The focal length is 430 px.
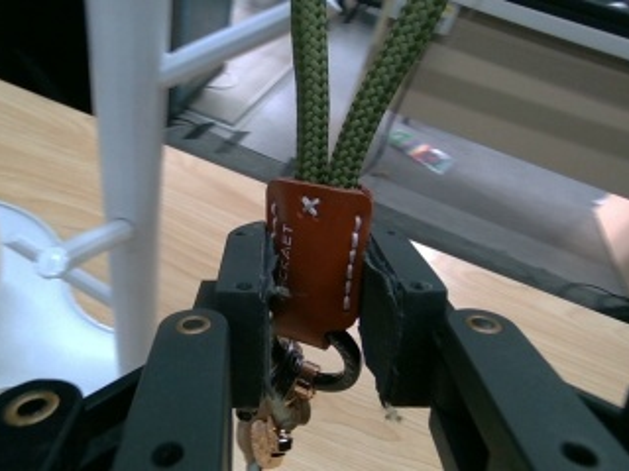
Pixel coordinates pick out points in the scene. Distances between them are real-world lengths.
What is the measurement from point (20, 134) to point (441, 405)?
0.429 metres

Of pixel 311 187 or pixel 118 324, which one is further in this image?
pixel 118 324

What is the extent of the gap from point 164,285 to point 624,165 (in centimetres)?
148.2

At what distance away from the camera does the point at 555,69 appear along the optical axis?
122.8 centimetres

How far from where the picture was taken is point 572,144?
1338 millimetres

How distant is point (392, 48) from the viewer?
75 millimetres

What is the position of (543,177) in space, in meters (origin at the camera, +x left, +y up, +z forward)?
(-1.089, 0.278, 2.138)

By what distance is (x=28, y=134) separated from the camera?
369mm

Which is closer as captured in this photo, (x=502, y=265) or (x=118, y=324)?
(x=118, y=324)

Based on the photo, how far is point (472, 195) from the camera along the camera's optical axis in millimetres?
1844

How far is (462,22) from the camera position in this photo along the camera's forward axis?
120.7 centimetres

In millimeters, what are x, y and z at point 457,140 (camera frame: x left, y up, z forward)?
(-702, 475, 2191)

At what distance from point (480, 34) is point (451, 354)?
135.3 centimetres

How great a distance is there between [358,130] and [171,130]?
1.676m

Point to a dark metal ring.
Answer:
[350, 366]

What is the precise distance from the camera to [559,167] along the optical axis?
4.566 ft

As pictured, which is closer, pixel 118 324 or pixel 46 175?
pixel 118 324

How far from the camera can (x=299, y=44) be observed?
0.081 meters
